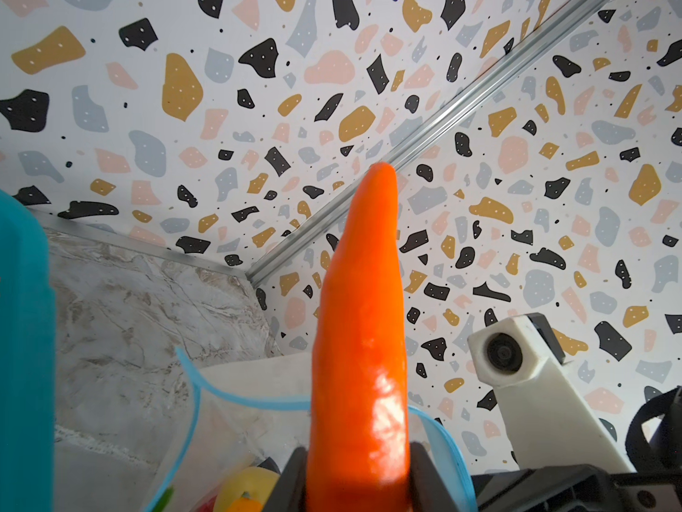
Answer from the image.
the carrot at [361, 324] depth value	7.5 centimeters
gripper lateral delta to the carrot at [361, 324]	right 0.2 centimeters
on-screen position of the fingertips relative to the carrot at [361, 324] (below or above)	below
